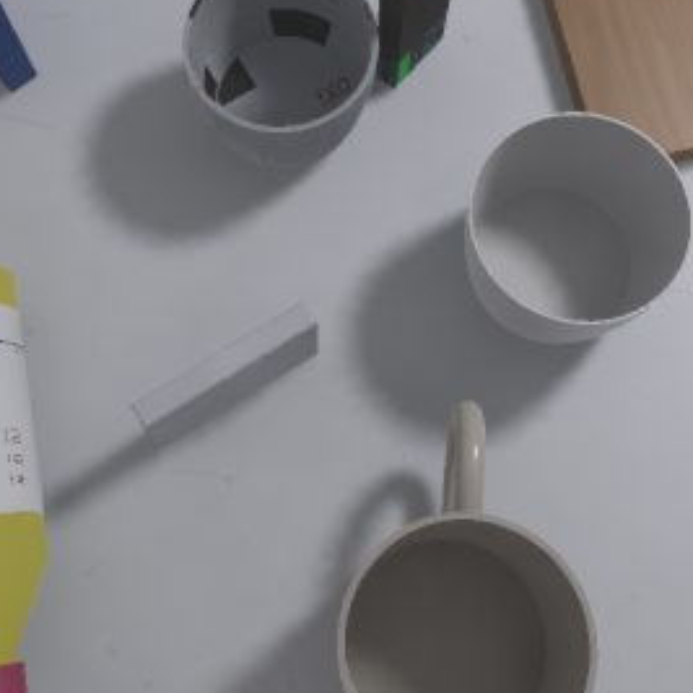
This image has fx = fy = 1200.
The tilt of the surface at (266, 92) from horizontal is 0 degrees.
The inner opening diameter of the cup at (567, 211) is 78 mm.
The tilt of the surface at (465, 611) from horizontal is 0 degrees.
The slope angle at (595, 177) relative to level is 80 degrees.
